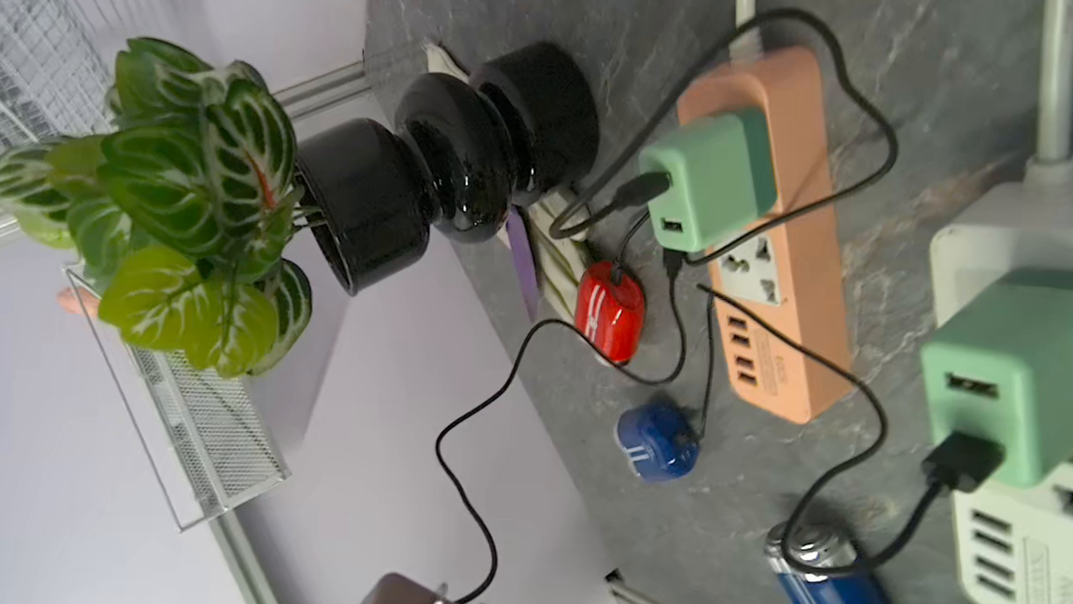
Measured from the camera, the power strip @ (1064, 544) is 0.199 meters away.
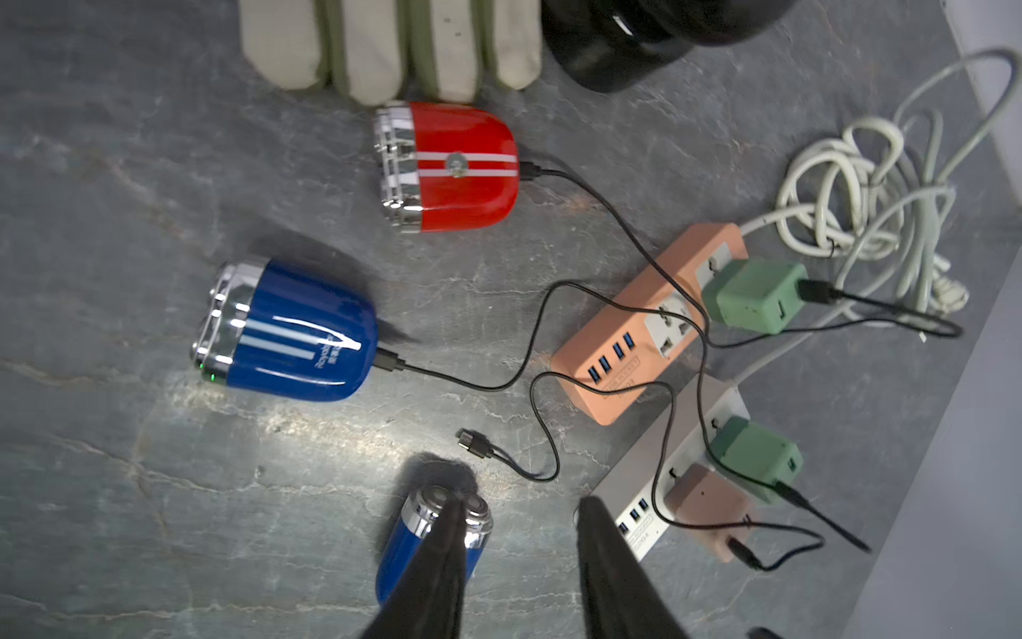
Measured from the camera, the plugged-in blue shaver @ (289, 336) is 0.155 meters away.
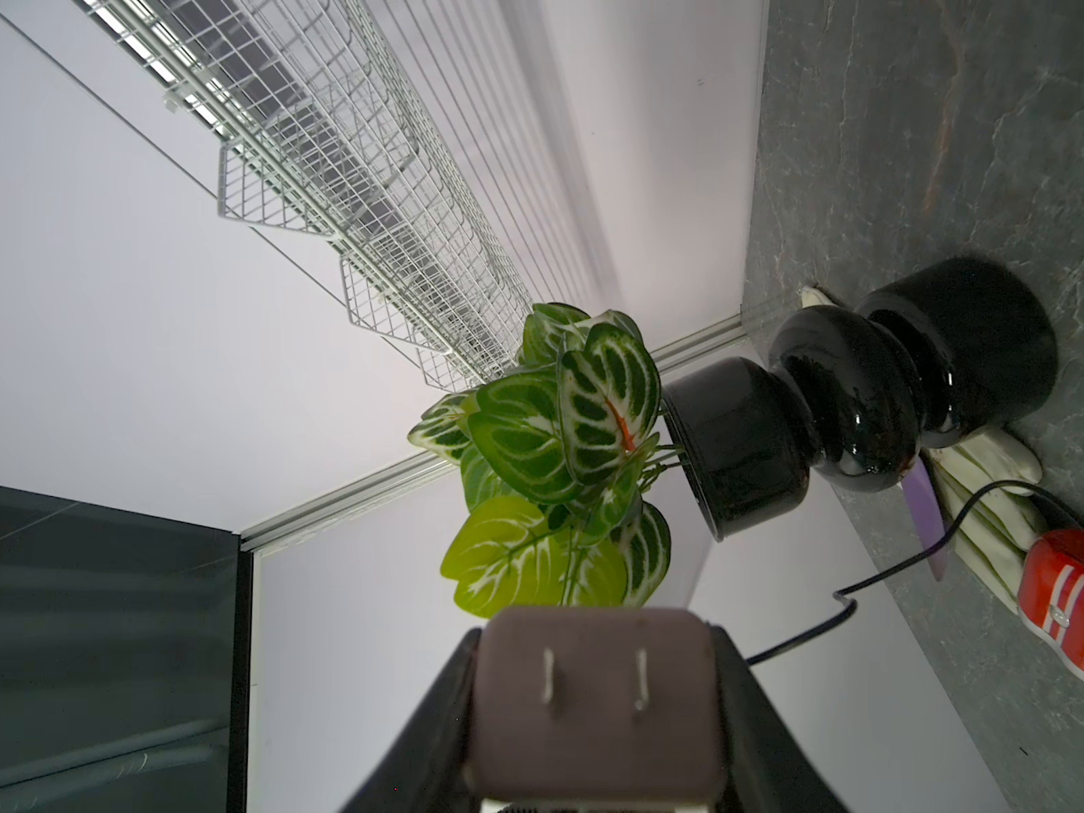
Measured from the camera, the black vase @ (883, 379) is 0.220 meters away.
